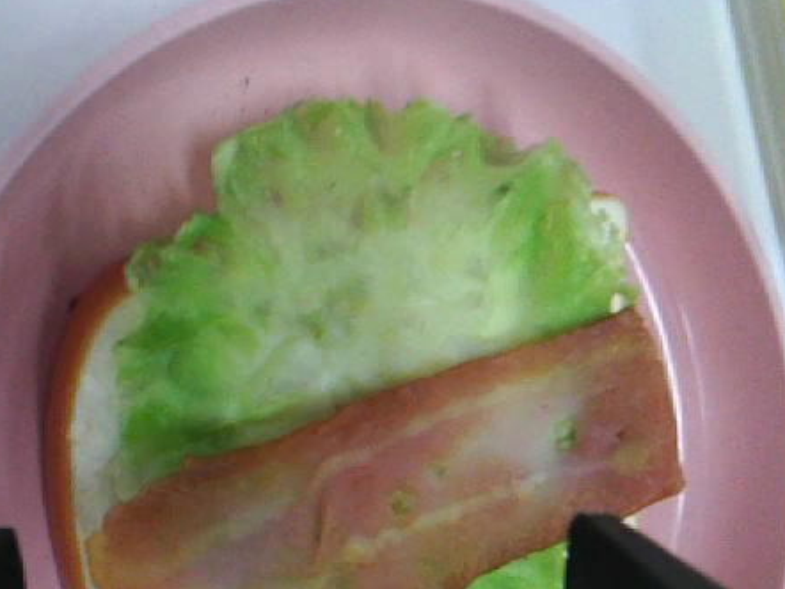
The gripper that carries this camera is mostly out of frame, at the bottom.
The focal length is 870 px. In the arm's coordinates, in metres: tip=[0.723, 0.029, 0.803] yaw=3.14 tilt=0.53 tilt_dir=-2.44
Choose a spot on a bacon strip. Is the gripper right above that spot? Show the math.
Bacon strip: at (260, 561)
Where the gripper would land: (203, 529)
Gap right in the picture ≈ 0.011 m
Gap up in the picture ≈ -0.007 m
Picture right, in the arm's axes = (cos(yaw), sin(yaw)) = (cos(3.14), sin(3.14)) = (-1.000, 0.002)
Picture up, in the arm's axes = (-sin(yaw), cos(yaw)) = (-0.002, -1.000)
Move = gap right × picture right + gap up × picture up = 0.011 × (-1.000, 0.002) + (-0.007) × (-0.002, -1.000) = (-0.011, 0.007) m
Goal = tip + move = (0.723, 0.029) + (-0.011, 0.007) = (0.712, 0.036) m
Length of the move = √((-0.011)² + 0.007²) = 0.013 m
Lined up (within 0.02 m)? 0.013 < 0.02, so yes
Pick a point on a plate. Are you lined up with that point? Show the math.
Plate: at (109, 171)
Where the gripper would land: (203, 529)
Gap right in the picture ≈ -0.012 m
Gap up in the picture ≈ 0.064 m
Picture right, in the arm's axes = (cos(yaw), sin(yaw)) = (cos(3.14), sin(3.14)) = (-1.000, 0.002)
Picture up, in the arm's axes = (-sin(yaw), cos(yaw)) = (-0.002, -1.000)
Move = gap right × picture right + gap up × picture up = -0.012 × (-1.000, 0.002) + 0.064 × (-0.002, -1.000) = (0.012, -0.064) m
Goal = tip + move = (0.723, 0.029) + (0.012, -0.064) = (0.735, -0.035) m
Length of the move = √(0.012² + (-0.064)²) = 0.065 m
Lined up (within 0.02 m)? 0.065 ≥ 0.02, so no
